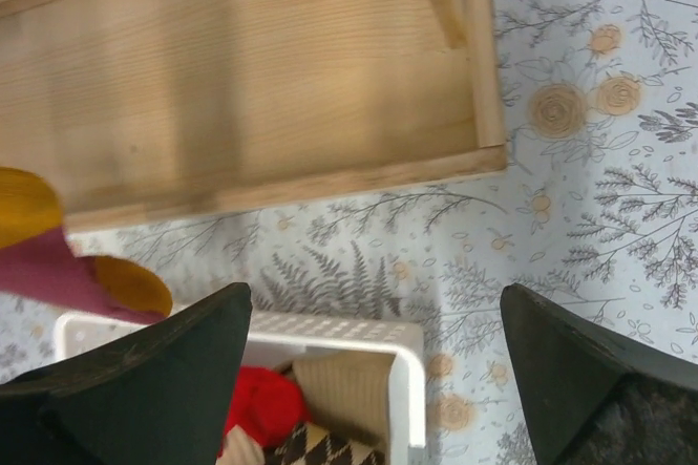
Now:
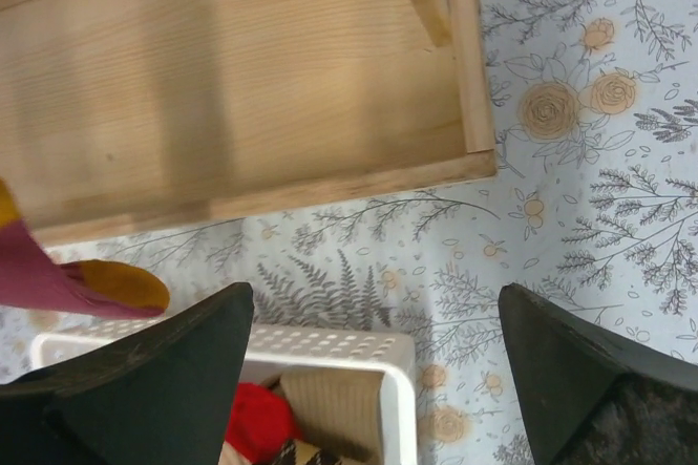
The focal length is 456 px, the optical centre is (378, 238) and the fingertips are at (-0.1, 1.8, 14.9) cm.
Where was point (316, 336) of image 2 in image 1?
[328, 323]
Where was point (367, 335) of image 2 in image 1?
[378, 323]
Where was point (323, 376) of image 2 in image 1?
[334, 361]
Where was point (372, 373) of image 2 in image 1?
[383, 356]
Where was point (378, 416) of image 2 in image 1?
[386, 402]
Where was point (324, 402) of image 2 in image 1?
[335, 387]
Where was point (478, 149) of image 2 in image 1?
[489, 144]
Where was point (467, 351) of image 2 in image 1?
[474, 341]
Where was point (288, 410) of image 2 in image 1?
[299, 395]
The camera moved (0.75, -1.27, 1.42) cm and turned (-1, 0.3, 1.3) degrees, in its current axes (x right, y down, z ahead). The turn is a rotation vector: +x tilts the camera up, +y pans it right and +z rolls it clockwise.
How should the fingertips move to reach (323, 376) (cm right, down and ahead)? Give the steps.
In image 1: (334, 361)
Lens distortion: small
Without the rotation = (334, 361) rotated by (1, -0.3, -1.3) degrees = (334, 354)
Disparity in y = 354 - 376 = -22 px
Pixels from centre = 354 - 238 = 116 px
Depth = (focal length · move down - pixels from centre · move ahead) / disparity = (456 · (-1.27) - 116 · 1.42) / (-22) = (-579.12 - 164.72) / (-22) = -743.84 / (-22) = 33.8 cm
Right of the camera = (x - centre x) · depth / focal length = (323 - 378) · 33.8 / 456 = -4.1 cm
Down from the camera = (y - centre y) · depth / focal length = (376 - 238) · 33.8 / 456 = 10.2 cm
Offset = (right, down, depth) - fingertips = (-4.1, 10.2, 33.8) - (-0.1, 1.8, 14.9) = (-4.0, 8.4, 18.9) cm
Between the fingers? no
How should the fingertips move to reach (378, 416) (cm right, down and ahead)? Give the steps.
In image 1: (386, 402)
Lens distortion: small
Without the rotation = (386, 402) rotated by (1, -0.3, -1.3) degrees = (387, 393)
Disparity in y = 393 - 416 = -23 px
Pixels from centre = 393 - 238 = 155 px
Depth = (focal length · move down - pixels from centre · move ahead) / disparity = (456 · (-1.27) - 155 · 1.42) / (-23) = (-579.12 - 220.1) / (-23) = -799.22 / (-23) = 34.7 cm
Right of the camera = (x - centre x) · depth / focal length = (378 - 378) · 34.7 / 456 = 0.0 cm
Down from the camera = (y - centre y) · depth / focal length = (416 - 238) · 34.7 / 456 = 13.5 cm
Offset = (right, down, depth) - fingertips = (0.0, 13.5, 34.7) - (-0.1, 1.8, 14.9) = (0.1, 11.7, 19.8) cm
Between the fingers? no
